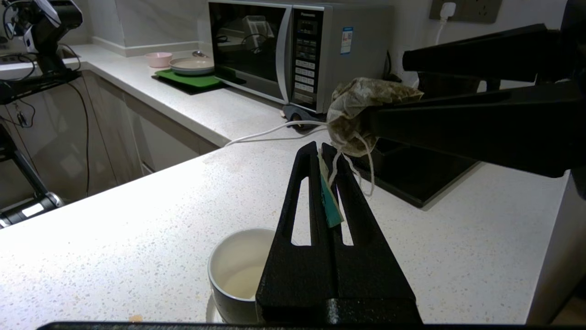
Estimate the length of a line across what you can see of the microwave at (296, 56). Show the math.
True size ≈ 56.8 cm
Edge pixels: (213, 56), (386, 57)
Apparent size = √((386 - 213)² + (57 - 56)²) = 173 px
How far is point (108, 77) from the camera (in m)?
1.223
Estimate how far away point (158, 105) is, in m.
0.954
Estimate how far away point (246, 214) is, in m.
0.497
